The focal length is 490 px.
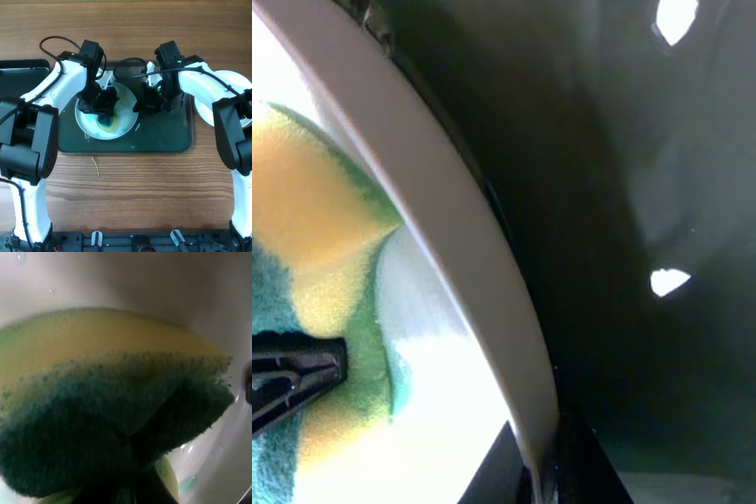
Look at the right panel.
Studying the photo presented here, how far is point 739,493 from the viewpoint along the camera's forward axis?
0.078m

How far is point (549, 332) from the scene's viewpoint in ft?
0.318

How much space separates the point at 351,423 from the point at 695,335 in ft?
0.355

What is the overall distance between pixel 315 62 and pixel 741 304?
67 millimetres

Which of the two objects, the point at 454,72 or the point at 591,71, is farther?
the point at 454,72

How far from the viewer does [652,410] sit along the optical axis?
8.5 cm

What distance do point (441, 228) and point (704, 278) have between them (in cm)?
3.9

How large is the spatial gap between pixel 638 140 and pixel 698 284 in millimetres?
22

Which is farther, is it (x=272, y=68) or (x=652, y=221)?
(x=272, y=68)

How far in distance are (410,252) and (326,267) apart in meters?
0.019

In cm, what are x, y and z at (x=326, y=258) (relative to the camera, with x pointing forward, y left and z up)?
(11.0, 3.9, -0.2)

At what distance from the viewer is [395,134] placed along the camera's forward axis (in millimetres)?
74

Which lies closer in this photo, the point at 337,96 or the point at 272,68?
the point at 337,96

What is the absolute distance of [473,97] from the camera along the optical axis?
84 millimetres

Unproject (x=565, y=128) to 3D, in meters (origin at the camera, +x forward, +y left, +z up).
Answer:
(0.071, -0.009, 0.018)

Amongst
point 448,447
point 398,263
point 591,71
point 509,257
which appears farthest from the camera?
point 448,447

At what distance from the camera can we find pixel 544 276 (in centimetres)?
9.1

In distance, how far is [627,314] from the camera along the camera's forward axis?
0.262 ft

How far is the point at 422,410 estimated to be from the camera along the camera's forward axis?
0.461ft

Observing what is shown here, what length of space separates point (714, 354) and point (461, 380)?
0.066 metres

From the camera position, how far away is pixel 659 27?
0.054m

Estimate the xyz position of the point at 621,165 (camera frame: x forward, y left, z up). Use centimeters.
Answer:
(6.7, -1.6, 1.2)

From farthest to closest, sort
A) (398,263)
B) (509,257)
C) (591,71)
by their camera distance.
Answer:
(398,263)
(509,257)
(591,71)
